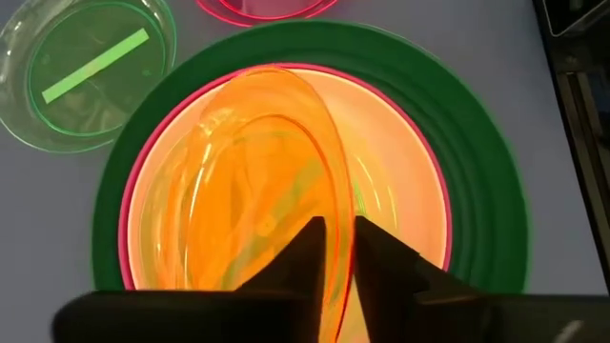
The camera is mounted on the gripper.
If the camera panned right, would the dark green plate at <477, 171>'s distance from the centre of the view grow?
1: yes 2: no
2
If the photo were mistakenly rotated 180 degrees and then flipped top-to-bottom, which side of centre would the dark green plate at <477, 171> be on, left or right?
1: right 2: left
2
